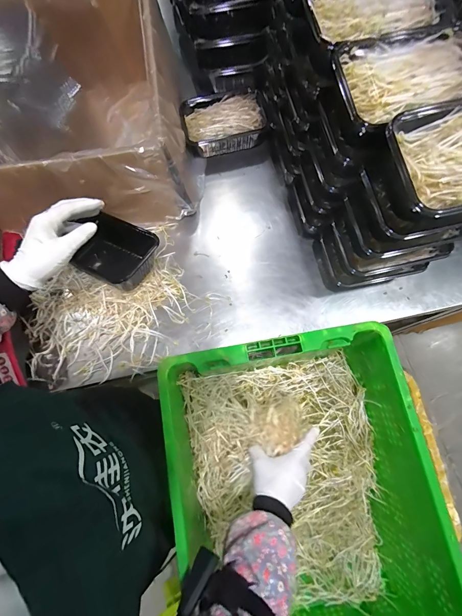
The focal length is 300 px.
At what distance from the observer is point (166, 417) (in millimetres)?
463

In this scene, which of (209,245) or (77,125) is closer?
(209,245)

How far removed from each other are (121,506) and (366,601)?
676 millimetres

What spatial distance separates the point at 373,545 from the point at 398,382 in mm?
442

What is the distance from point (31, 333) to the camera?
1.906ft

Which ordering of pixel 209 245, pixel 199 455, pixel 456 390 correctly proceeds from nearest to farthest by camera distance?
1. pixel 199 455
2. pixel 209 245
3. pixel 456 390

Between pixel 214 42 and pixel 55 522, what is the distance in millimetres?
854

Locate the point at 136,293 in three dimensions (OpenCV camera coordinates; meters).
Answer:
(-0.182, -0.028, 0.570)

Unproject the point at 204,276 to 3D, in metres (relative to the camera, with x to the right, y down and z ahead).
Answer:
(-0.055, -0.065, 0.613)

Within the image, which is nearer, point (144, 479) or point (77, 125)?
point (144, 479)

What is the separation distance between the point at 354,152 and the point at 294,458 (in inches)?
18.35

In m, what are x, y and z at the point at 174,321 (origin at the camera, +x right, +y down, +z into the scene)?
(-0.112, 0.027, 0.587)

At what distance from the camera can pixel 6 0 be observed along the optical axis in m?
0.54

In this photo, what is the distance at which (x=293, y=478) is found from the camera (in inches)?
18.51

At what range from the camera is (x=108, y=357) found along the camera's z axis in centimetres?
56.1

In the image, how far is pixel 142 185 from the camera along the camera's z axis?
514mm

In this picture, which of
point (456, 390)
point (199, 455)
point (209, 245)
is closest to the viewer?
point (199, 455)

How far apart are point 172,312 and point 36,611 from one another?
1.456ft

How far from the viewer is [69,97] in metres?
0.50

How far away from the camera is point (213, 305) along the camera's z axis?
59.3 centimetres

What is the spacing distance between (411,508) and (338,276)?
16.57 inches

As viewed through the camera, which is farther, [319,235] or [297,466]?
[319,235]

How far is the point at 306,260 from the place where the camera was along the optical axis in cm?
62.4
